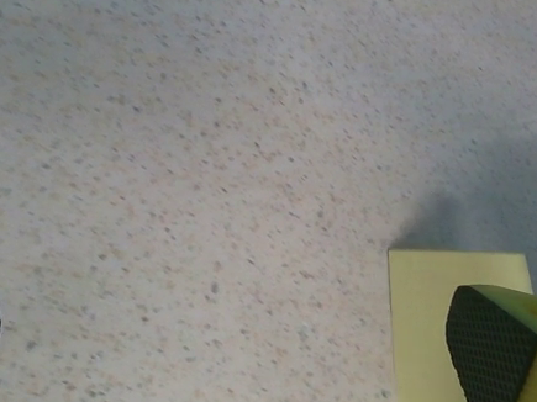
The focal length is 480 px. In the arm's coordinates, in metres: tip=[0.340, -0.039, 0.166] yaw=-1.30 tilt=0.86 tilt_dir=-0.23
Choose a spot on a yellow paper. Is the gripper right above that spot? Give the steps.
Yellow paper: at (425, 276)
Where the gripper would land: (64, 276)
Gap right in the picture ~ 0.216 m
Gap up in the picture ~ -0.002 m
Picture right, in the arm's axes = (cos(yaw), sin(yaw)) = (cos(-1.30), sin(-1.30)) = (0.267, -0.964)
Picture up, in the arm's axes = (-sin(yaw), cos(yaw)) = (0.964, 0.267)
Move = gap right * picture right + gap up * picture up = 0.216 * (0.267, -0.964) + (-0.002) * (0.964, 0.267) = (0.056, -0.209) m
Goal = tip + move = (0.340, -0.039) + (0.056, -0.209) = (0.396, -0.248) m
Distance to move = sqrt(0.056**2 + (-0.209)**2) = 0.216 m
Lined up (within 0.02 m)? 0.216 >= 0.02, so no
